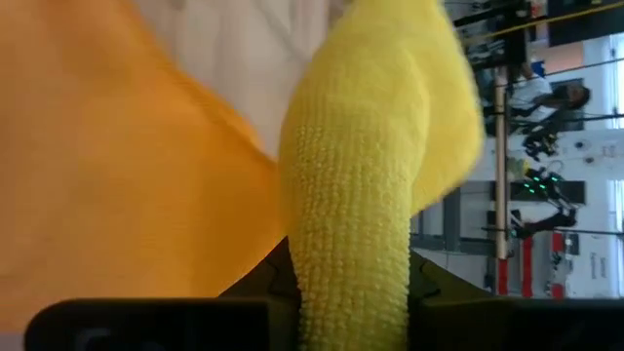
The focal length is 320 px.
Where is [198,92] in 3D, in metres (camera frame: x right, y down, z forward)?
(-0.058, -0.044, 0.164)

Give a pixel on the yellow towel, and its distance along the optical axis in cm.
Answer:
[366, 185], 7.5 cm

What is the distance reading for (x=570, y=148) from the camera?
3.376 m

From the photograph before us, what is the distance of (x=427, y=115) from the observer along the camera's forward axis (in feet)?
0.361

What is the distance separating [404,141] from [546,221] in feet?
9.132

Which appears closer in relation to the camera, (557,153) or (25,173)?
(25,173)

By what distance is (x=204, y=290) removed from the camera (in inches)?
6.44

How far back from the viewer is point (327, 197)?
0.075 meters

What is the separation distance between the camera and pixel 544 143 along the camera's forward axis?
2.503 m

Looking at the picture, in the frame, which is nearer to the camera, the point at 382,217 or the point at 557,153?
the point at 382,217

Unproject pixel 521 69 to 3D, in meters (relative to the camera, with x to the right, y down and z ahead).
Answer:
(1.680, -0.859, 2.515)

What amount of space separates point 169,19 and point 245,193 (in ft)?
0.321

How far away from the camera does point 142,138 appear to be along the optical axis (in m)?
0.143

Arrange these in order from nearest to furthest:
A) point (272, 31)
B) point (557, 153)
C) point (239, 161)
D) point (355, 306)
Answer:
point (355, 306) < point (239, 161) < point (272, 31) < point (557, 153)

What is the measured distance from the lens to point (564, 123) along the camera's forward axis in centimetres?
256.5

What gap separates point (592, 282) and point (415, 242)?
2.665 metres

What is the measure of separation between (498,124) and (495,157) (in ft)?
0.791

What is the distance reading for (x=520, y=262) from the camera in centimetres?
443.6
